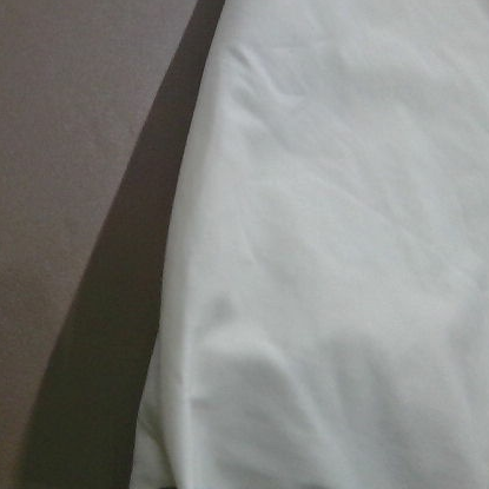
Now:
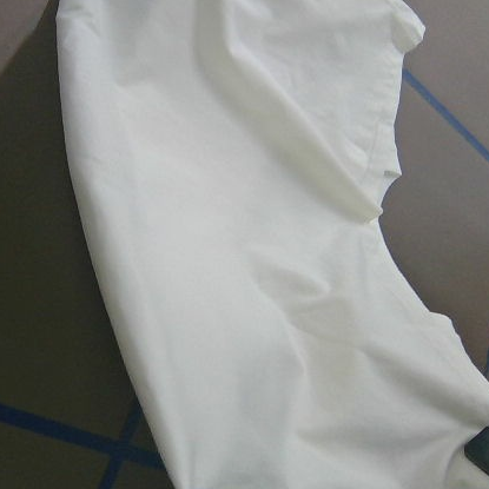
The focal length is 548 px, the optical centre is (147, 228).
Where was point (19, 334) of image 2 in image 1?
out of view
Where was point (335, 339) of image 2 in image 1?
out of view
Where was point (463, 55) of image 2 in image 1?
out of view
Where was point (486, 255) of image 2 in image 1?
out of view
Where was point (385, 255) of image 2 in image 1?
out of view
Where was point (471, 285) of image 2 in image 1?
out of view
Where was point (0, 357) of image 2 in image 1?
out of view
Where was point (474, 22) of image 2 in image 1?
out of view
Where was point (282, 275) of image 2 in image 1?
out of view
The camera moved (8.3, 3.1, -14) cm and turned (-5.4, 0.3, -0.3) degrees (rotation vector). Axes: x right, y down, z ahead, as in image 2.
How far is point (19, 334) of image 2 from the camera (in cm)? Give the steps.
In image 1: out of view, so can't triangulate
Estimated depth ≈ 32.8 cm
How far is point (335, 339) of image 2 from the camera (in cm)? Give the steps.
In image 1: out of view, so can't triangulate
Estimated depth ≈ 40.7 cm
